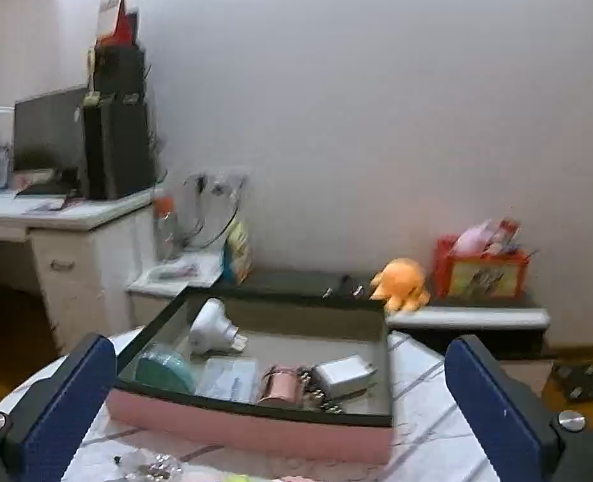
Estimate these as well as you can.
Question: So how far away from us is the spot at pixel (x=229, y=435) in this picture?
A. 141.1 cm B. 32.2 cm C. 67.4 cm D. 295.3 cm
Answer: B

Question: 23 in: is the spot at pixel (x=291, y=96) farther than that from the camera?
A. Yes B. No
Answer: A

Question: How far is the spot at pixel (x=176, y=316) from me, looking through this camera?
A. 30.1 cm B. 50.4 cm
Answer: B

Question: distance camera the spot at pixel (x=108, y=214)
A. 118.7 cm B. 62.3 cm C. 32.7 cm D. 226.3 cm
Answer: A

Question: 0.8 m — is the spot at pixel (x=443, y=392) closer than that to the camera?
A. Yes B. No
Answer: A

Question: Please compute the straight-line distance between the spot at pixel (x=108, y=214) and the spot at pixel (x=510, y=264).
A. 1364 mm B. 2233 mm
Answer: A

